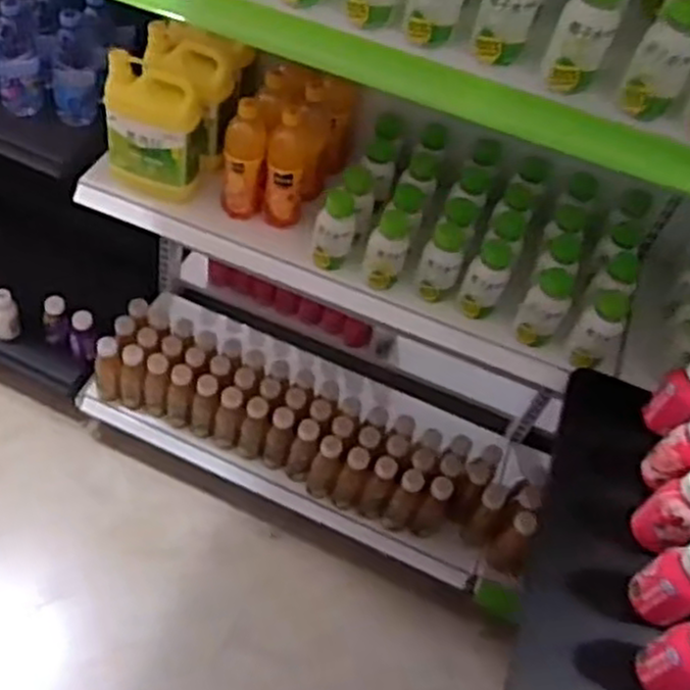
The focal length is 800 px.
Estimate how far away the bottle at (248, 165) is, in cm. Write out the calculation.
Endpoints: (251, 97), (236, 218)
Physical size ≈ 19.1 cm
Size in pixels = √((251 − 236)² + (218 − 97)²) = 122 px
Depth = focal length × physical size ÷ size in pixels = 800 × 19.1 ÷ 122 = 125.2 cm
